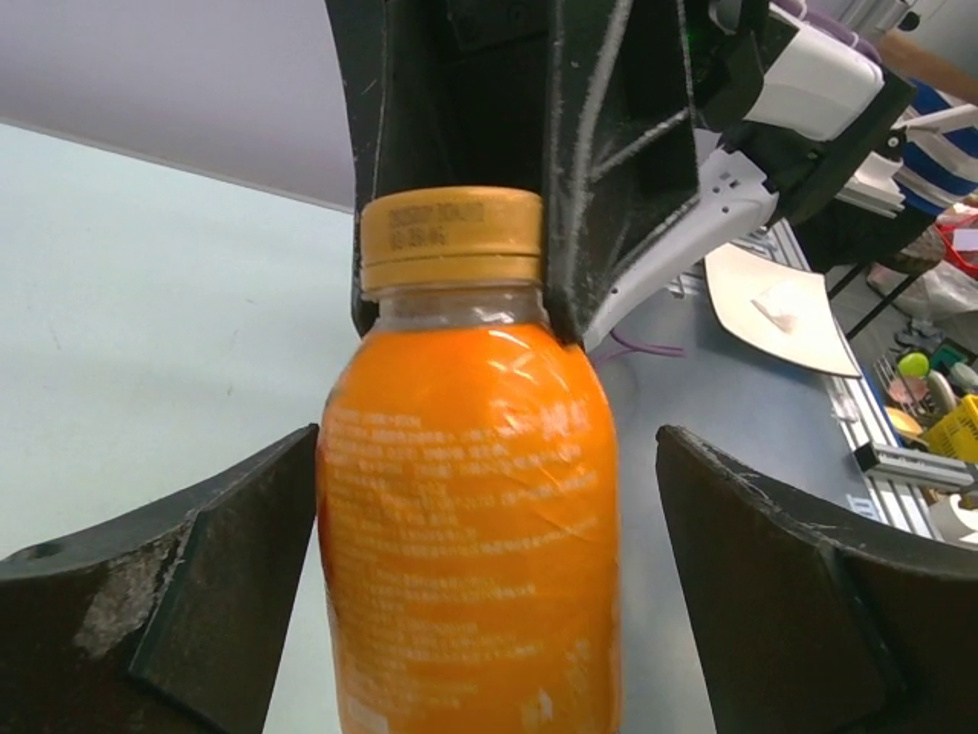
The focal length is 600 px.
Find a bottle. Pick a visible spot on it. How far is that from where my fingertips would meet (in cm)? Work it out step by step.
Where the fingertips would meet: at (486, 442), depth ≈ 14.9 cm
Bottle: at (466, 454), depth ≈ 9.9 cm
Forward = object depth - fingertip depth = 9.9 - 14.9 = -5.0 cm
Right of the fingertips ≈ -0.3 cm
Down from the fingertips ≈ -0.4 cm
Distance = sqrt(forward^2 + right^2 + down^2) = sqrt((-5.0)^2 + (-0.3)^2 + (-0.4)^2) = 5.0 cm
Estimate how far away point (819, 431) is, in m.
0.728
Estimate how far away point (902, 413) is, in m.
2.052
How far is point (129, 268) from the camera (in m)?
0.543
